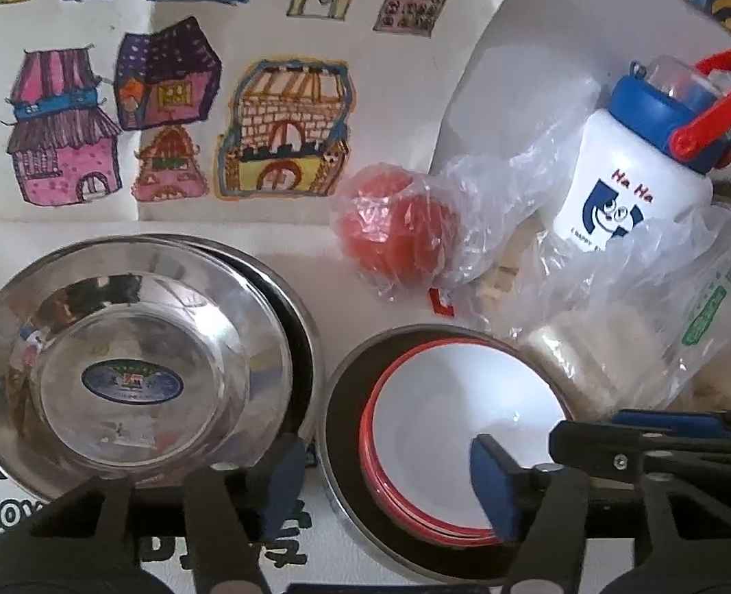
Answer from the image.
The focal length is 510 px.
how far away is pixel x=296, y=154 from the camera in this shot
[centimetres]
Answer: About 31.2 cm
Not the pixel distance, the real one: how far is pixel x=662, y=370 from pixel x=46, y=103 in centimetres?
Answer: About 36.4 cm
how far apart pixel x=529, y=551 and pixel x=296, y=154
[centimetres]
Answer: About 28.4 cm
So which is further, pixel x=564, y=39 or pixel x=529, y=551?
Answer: Pixel x=564, y=39
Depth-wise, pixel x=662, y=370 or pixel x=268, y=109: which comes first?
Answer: Pixel x=662, y=370
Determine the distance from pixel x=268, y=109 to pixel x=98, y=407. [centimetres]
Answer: About 19.2 cm
